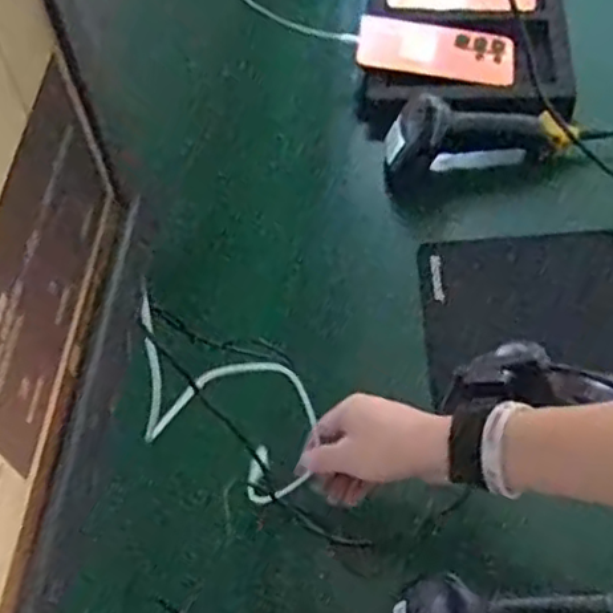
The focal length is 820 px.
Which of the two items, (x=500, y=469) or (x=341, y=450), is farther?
(x=341, y=450)

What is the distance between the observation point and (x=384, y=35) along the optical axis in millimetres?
891

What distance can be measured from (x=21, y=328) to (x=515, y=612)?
467mm

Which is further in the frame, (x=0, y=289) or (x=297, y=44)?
(x=297, y=44)

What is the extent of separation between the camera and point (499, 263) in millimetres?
826

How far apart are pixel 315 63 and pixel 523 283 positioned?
0.322 meters

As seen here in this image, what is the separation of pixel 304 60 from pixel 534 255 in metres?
0.322

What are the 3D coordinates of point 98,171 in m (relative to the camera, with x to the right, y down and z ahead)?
(-0.063, -0.041, 0.259)

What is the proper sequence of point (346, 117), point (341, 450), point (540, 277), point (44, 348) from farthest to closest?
point (346, 117) → point (540, 277) → point (341, 450) → point (44, 348)

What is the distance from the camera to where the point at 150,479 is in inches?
24.61

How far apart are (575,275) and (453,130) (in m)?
0.188

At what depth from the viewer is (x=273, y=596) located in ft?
1.990

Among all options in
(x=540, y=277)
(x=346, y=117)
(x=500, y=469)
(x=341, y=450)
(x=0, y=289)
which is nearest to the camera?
(x=0, y=289)

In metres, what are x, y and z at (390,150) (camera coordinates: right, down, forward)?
(0.085, -0.154, 0.828)

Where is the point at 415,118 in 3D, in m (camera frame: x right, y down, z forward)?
(0.108, -0.183, 0.816)

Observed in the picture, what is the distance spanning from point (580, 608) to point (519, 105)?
492 mm

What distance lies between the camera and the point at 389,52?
2.888 ft

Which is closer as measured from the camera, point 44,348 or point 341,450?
point 44,348

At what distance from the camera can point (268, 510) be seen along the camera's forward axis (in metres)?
0.653

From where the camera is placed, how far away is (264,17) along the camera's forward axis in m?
0.878

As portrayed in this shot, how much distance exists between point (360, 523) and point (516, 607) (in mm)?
145

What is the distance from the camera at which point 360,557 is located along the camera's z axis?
648 mm

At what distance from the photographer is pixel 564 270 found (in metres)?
0.815
